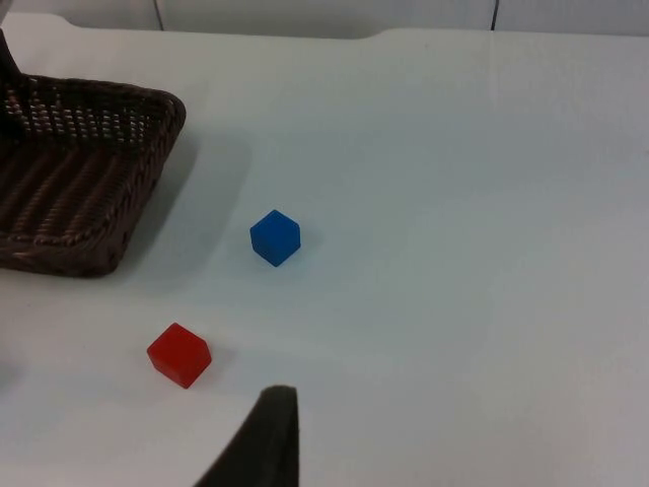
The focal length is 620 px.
Q1. From the camera's view, which of left or right makes the statement 'the red block at (x=178, y=354) lies to the ___ of the small blue cube at (x=276, y=233)' true?
A1. Left.

Q2. For someone standing opposite the camera and facing it, is the red block at (x=178, y=354) to their left or right of the small blue cube at (x=276, y=233)?
A2. Right.

